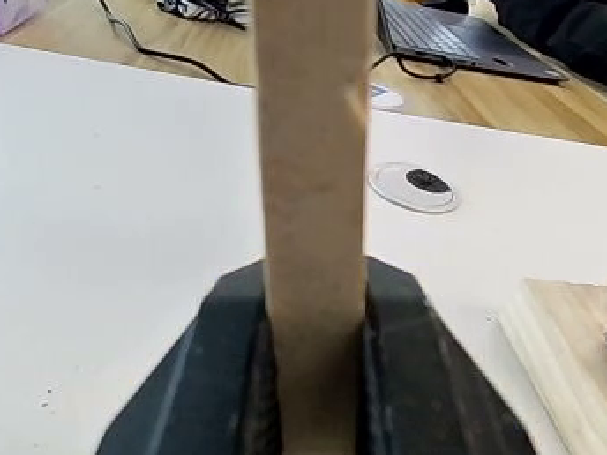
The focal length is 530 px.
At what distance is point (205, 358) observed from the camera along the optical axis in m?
0.066

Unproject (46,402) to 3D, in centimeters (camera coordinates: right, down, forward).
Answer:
(-8.3, 5.7, 17.4)

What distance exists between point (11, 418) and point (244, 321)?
0.134 meters

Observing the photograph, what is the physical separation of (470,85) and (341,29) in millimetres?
598

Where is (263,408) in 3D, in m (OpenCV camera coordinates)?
(-0.005, 0.022, 0.066)

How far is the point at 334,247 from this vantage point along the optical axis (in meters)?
0.066

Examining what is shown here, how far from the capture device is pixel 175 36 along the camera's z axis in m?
0.539

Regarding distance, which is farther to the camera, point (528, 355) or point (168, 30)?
point (168, 30)

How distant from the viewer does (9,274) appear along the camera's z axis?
216mm

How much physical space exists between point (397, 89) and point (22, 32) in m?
0.350

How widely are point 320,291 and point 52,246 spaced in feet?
0.658

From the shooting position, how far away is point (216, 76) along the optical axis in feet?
1.540

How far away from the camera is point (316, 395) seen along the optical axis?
0.245ft

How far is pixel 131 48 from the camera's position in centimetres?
48.5

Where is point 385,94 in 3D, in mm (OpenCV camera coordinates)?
(81, -131, 522)

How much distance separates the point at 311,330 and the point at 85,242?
7.77 inches

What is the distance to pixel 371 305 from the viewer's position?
7.5 cm

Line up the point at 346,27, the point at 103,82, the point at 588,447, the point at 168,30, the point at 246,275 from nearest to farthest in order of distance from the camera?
the point at 346,27 → the point at 246,275 → the point at 588,447 → the point at 103,82 → the point at 168,30

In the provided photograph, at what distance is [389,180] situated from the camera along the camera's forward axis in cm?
34.5

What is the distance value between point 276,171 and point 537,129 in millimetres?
528

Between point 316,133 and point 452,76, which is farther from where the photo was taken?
point 452,76

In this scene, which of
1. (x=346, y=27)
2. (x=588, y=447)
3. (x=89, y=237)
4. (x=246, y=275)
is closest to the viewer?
(x=346, y=27)

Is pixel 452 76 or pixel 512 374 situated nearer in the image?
pixel 512 374
